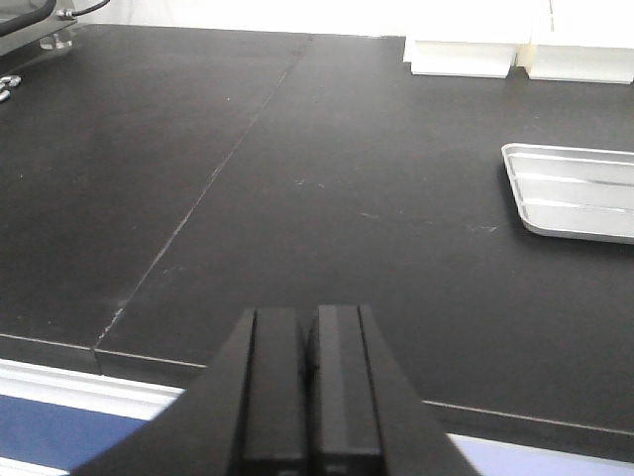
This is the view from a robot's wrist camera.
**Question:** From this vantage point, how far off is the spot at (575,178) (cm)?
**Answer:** 44.7

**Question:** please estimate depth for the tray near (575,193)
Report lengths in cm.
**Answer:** 42.6

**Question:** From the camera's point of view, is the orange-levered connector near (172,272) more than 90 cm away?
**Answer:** can't see any orange-levered connector

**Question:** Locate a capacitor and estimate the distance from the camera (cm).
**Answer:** no capacitor in this image

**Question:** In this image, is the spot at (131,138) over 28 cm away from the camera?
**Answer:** yes

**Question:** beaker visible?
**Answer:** no

